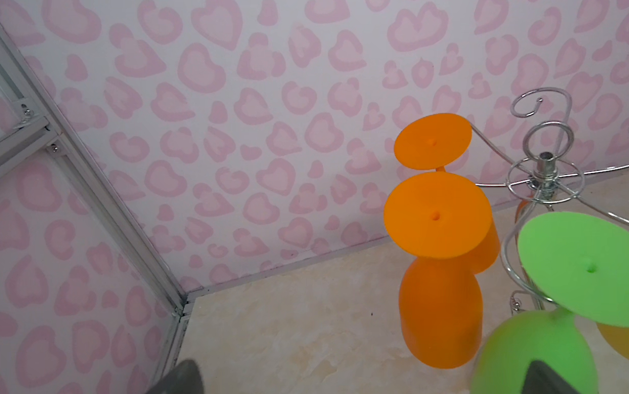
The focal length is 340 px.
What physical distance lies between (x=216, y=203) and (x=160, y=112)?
18.2 centimetres

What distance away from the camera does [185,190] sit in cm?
68.3

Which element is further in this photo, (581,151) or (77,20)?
(581,151)

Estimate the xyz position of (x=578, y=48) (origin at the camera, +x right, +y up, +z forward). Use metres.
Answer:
(0.474, 0.249, 0.552)

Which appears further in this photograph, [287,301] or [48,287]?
[287,301]

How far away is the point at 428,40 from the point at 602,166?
1.613 ft

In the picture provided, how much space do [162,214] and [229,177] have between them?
153 millimetres

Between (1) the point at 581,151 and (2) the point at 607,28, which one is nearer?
(2) the point at 607,28

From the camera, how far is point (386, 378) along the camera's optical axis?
0.505 meters

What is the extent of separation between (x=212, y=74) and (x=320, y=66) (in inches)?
6.86

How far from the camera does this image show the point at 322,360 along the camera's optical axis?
563 millimetres

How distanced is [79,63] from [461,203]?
0.595 metres

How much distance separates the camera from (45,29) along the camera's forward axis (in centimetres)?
53.9

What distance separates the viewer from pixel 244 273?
0.795 m

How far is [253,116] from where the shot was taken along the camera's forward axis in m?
0.613

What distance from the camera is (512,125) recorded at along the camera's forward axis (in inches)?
24.62

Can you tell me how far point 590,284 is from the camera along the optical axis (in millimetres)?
165

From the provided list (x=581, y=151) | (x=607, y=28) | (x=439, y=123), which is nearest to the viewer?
(x=439, y=123)

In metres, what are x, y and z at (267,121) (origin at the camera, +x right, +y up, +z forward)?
(-0.079, 0.125, 0.617)

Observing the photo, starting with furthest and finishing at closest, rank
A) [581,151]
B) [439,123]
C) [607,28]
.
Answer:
1. [581,151]
2. [607,28]
3. [439,123]

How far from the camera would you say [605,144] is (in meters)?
0.647

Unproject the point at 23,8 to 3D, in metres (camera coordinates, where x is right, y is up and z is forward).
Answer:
(-0.398, 0.247, 0.525)

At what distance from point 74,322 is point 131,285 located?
129mm
